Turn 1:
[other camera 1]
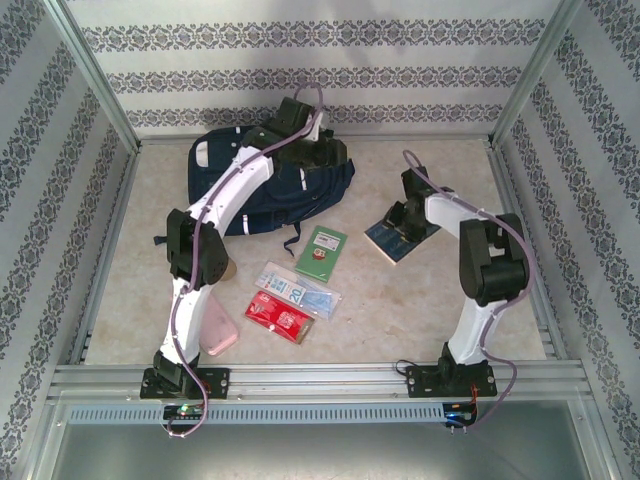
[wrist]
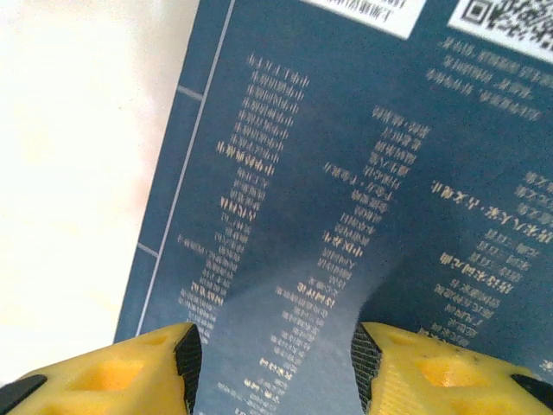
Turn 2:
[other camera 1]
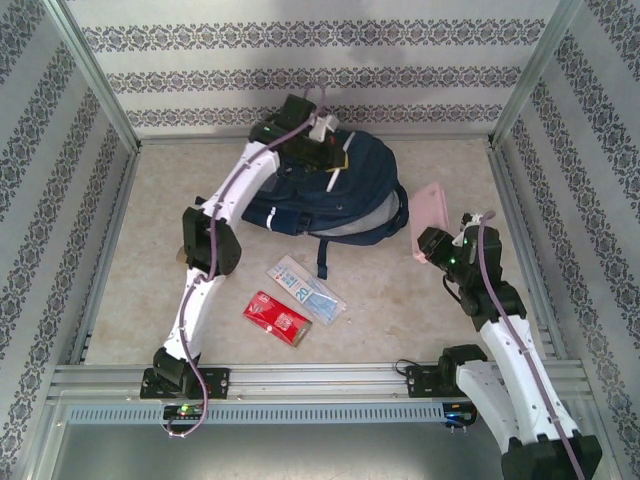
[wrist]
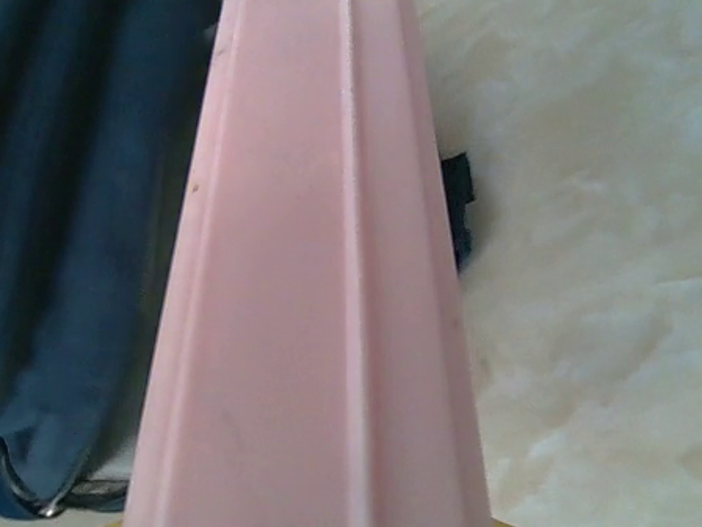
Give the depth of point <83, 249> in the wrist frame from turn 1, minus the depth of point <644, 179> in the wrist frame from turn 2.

-15.1 cm

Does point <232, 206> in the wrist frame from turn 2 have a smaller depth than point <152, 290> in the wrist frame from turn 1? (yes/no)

Yes

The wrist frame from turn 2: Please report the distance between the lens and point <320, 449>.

5.4 cm

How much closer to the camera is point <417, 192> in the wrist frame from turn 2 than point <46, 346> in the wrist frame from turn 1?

7.8 cm

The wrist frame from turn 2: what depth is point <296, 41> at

8.6 cm

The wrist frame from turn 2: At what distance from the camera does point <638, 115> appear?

29.1 cm

